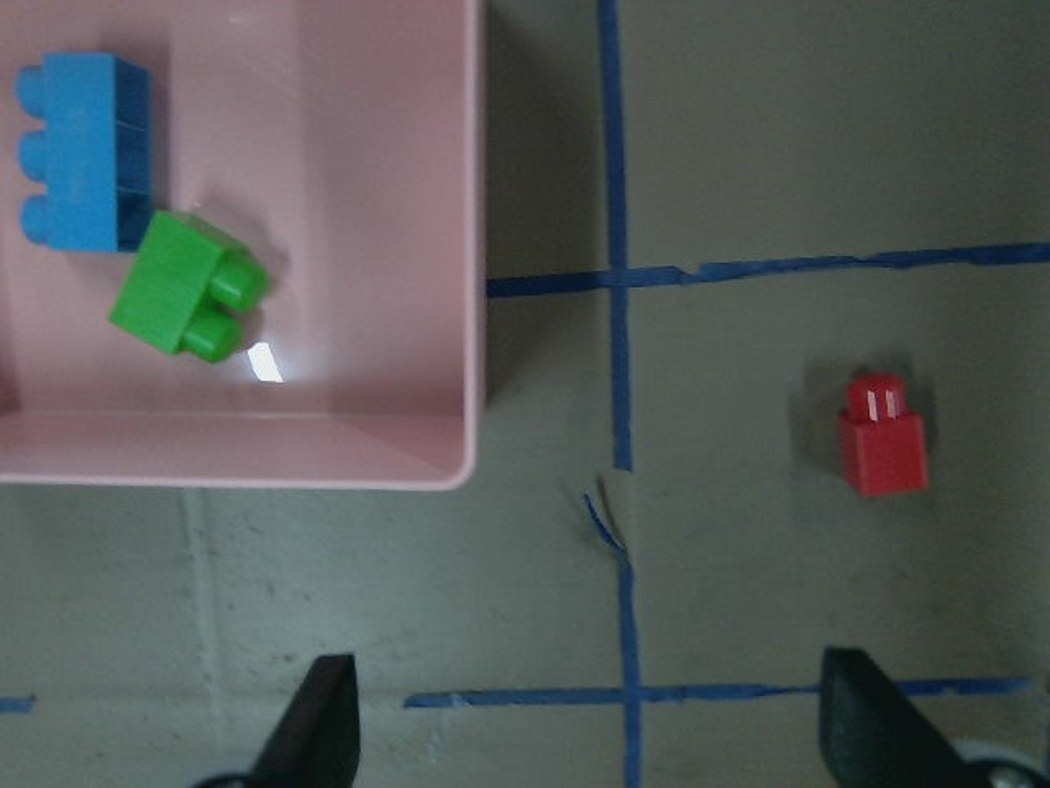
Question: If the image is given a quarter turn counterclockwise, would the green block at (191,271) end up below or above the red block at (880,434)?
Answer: Below.

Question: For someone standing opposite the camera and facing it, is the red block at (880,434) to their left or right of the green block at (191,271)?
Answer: Left.

